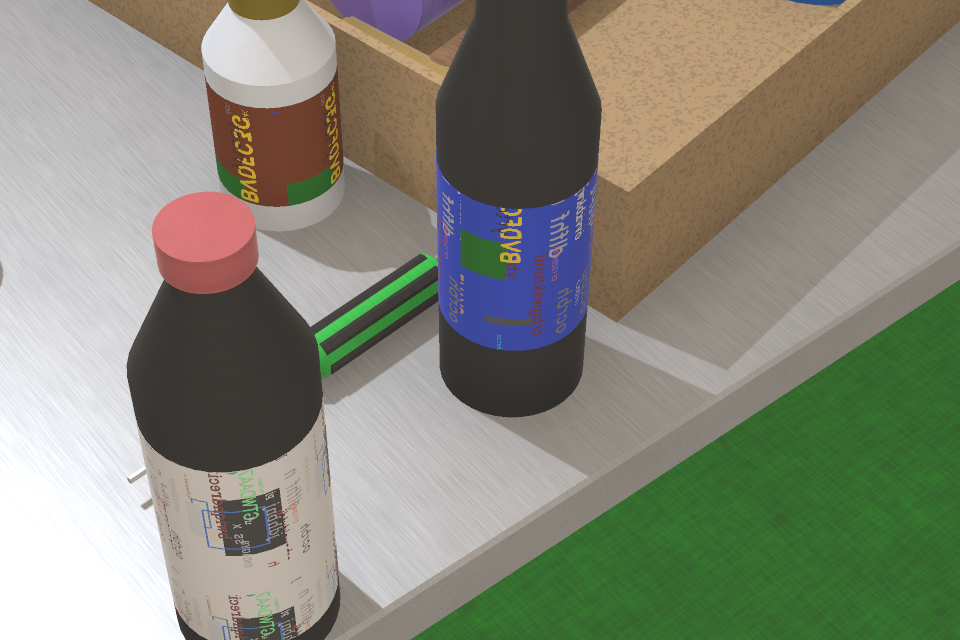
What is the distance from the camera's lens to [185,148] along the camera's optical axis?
829 millimetres

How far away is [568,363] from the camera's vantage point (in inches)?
27.85

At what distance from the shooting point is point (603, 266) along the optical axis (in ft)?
2.419

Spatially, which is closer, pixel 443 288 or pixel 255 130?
pixel 443 288

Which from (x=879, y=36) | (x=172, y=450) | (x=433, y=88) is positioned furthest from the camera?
(x=879, y=36)

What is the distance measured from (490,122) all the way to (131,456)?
20.8cm

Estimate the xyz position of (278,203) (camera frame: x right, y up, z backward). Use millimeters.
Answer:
(-89, 51, -778)

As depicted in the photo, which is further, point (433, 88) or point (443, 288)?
point (433, 88)

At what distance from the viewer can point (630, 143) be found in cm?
82.9

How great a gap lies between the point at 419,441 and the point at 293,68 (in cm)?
16.4

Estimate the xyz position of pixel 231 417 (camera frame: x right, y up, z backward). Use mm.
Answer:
(-75, -30, -536)

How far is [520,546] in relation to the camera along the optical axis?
0.689m

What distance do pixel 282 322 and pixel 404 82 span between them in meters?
0.244

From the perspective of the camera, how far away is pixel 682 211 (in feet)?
2.457

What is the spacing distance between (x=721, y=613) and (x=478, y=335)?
99.6 centimetres

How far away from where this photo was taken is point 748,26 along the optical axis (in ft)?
2.926

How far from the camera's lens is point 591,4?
90.4cm
